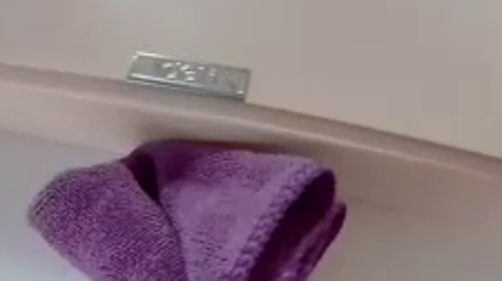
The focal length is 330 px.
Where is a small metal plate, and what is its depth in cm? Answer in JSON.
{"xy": [230, 81], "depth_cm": 10.0}
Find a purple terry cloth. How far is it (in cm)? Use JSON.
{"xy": [204, 237], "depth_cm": 9.8}
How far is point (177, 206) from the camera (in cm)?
10.7
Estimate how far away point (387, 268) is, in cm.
13.6
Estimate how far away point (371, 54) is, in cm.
10.1
